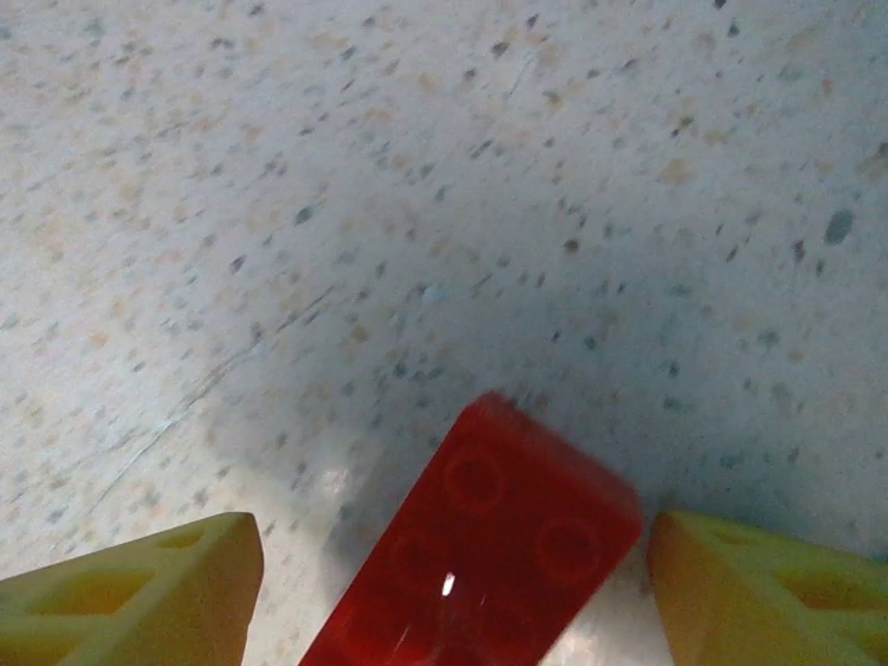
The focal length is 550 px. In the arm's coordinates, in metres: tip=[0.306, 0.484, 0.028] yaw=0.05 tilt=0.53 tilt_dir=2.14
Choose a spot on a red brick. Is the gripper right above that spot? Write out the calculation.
Red brick: pixel (486, 557)
Spot straight below the gripper: (454, 540)
Gap right in the image ≈ 0.007 m
Gap up in the image ≈ 0.001 m
Image right, in the arm's axes = (cos(yaw), sin(yaw)) = (cos(0.05), sin(0.05)) = (0.999, 0.050)
Image up, in the arm's axes = (-sin(yaw), cos(yaw)) = (-0.050, 0.999)
Move = gap right · image right + gap up · image up = 0.007 · (0.999, 0.050) + 0.001 · (-0.050, 0.999) = (0.007, 0.001) m
Target = tip + move = (0.306, 0.484) + (0.007, 0.001) = (0.313, 0.485) m
Distance to move = √(0.007² + 0.001²) = 0.007 m
Lined up (within 0.02 m)? 0.007 < 0.02, so yes
